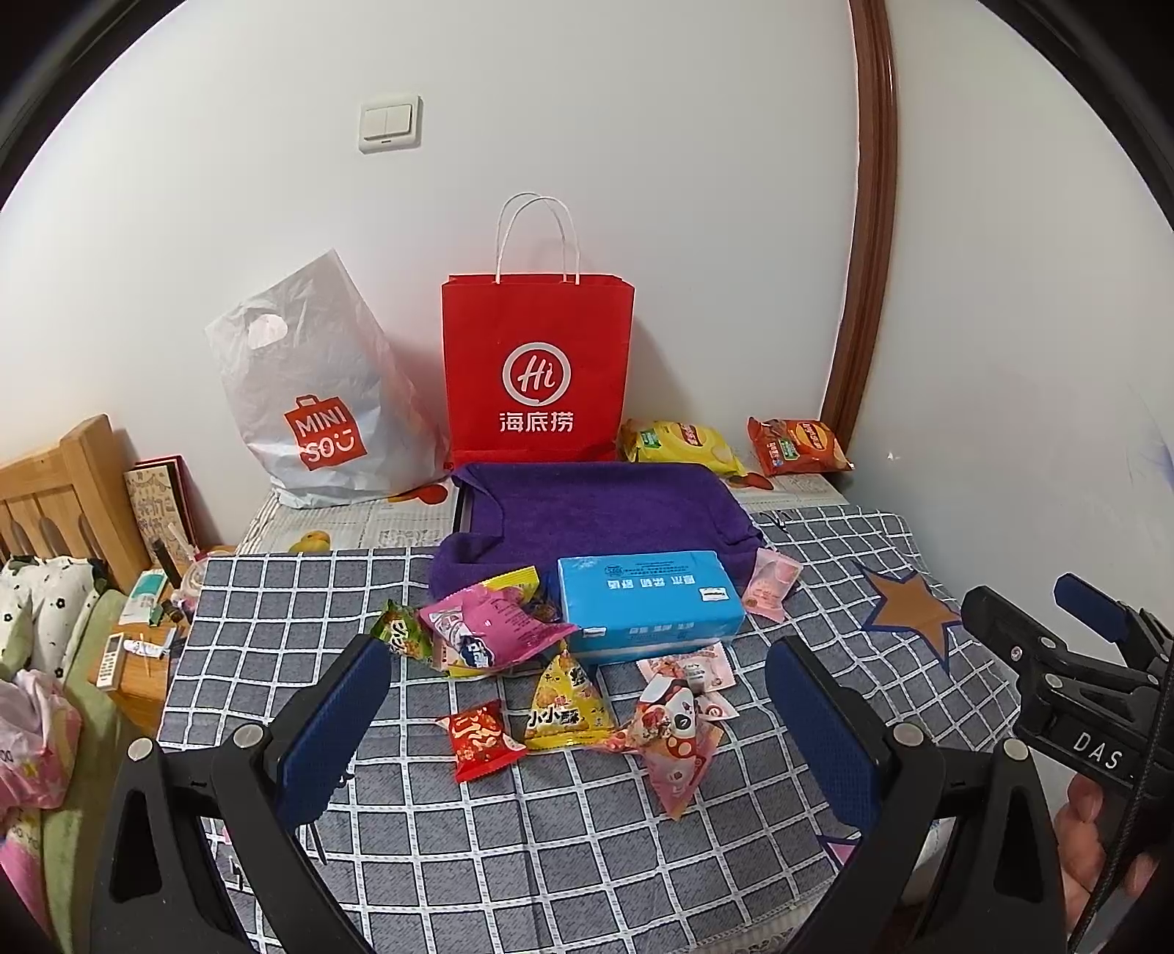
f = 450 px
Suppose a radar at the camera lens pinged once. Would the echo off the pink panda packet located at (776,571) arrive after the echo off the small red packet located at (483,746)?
Yes.
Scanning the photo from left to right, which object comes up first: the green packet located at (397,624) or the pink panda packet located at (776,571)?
The green packet.
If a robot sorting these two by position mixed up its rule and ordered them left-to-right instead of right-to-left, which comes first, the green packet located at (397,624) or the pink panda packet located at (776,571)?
The green packet.
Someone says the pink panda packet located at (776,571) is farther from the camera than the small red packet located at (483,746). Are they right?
Yes.
